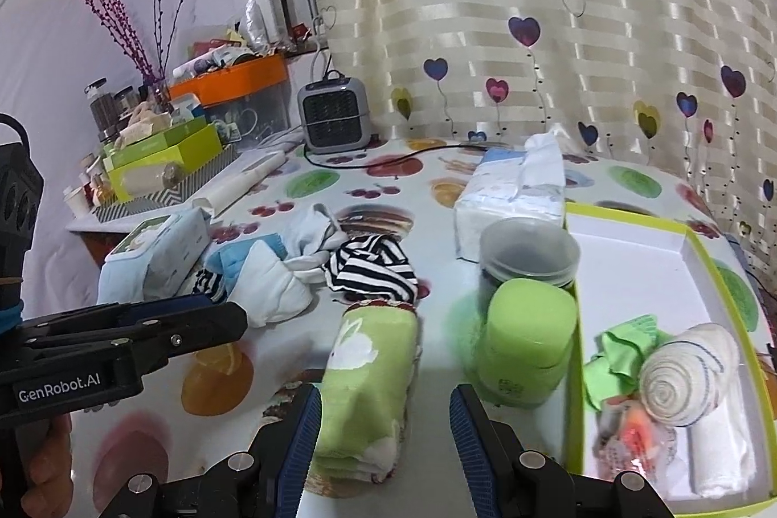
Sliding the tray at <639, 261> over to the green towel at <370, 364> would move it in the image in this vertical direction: down.
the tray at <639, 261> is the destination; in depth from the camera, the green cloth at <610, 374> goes farther
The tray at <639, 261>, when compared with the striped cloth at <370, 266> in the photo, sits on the right.
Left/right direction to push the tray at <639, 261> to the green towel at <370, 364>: left.
